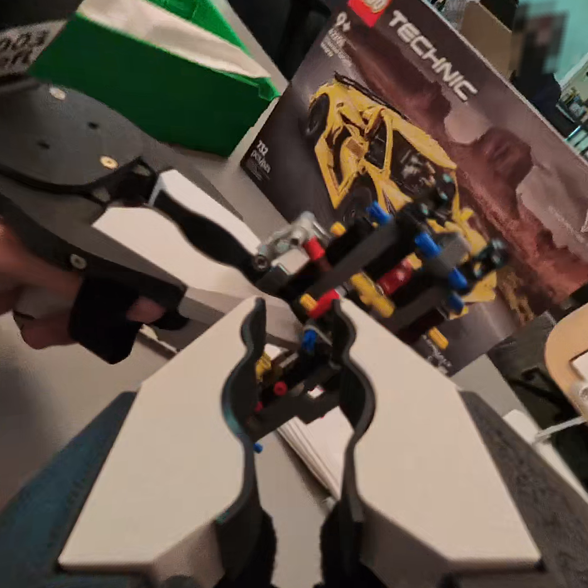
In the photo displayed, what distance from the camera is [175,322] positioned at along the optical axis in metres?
0.202

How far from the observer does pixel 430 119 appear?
0.478 metres

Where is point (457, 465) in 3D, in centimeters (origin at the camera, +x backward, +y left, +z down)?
(-7.3, -2.8, 3.0)

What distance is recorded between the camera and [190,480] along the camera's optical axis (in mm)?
72

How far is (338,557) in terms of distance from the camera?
28.9cm

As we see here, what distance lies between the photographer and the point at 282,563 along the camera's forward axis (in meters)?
0.277

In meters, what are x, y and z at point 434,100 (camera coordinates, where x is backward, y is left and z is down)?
(-0.474, -0.142, -0.187)

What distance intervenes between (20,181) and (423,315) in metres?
0.156

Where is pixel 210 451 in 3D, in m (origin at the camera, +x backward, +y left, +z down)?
(-0.078, 0.015, 0.029)

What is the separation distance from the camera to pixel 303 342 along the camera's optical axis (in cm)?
18.0

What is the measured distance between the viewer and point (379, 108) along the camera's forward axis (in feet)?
1.656

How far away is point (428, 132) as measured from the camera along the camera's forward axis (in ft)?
1.580

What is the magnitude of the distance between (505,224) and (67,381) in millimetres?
412

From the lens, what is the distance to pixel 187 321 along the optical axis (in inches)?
7.86
